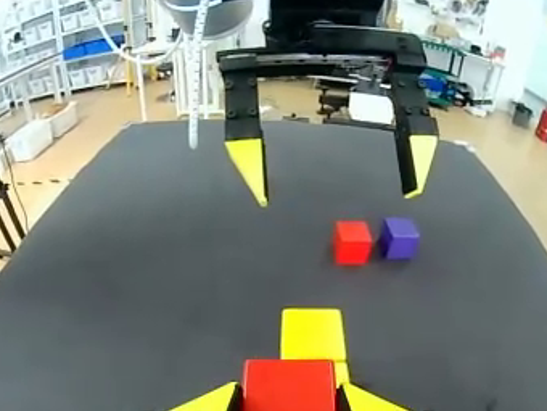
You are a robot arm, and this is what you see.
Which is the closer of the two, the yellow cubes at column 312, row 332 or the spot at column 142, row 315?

Pretty sure it's the yellow cubes at column 312, row 332.

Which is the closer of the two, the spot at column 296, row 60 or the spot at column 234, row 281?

Pretty sure it's the spot at column 296, row 60.

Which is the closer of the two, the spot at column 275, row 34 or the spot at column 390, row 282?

Pretty sure it's the spot at column 275, row 34.

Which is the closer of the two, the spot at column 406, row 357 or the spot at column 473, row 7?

Pretty sure it's the spot at column 406, row 357.

